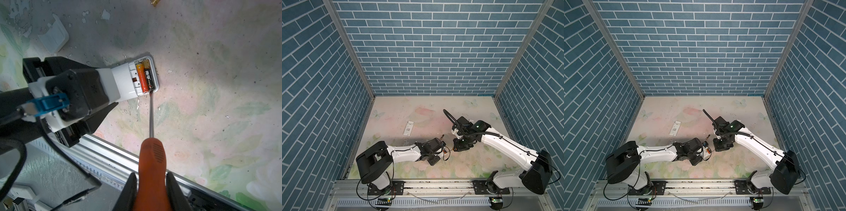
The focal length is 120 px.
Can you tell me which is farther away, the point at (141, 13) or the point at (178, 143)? the point at (178, 143)
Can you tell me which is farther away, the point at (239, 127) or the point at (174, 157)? the point at (174, 157)
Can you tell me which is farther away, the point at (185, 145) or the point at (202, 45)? the point at (185, 145)
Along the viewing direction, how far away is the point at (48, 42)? 24.5 cm
